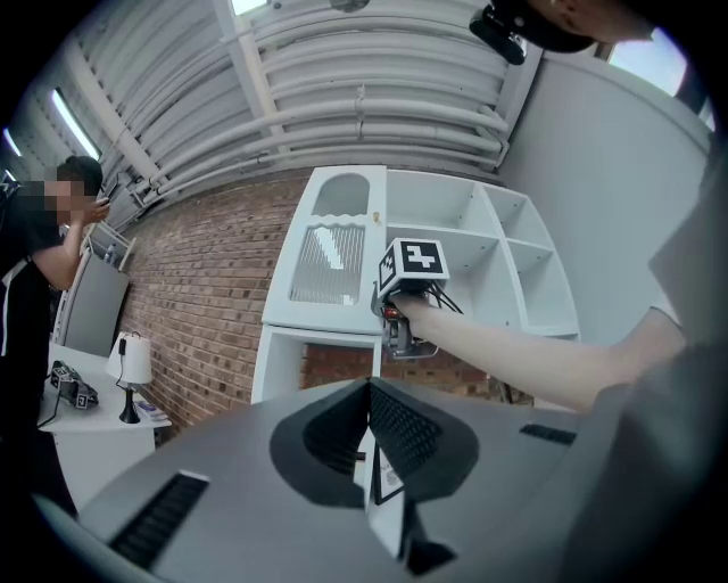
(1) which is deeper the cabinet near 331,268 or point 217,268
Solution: Point 217,268.
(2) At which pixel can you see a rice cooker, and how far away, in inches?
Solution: Not in the image.
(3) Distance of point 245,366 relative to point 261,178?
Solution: 58 in.
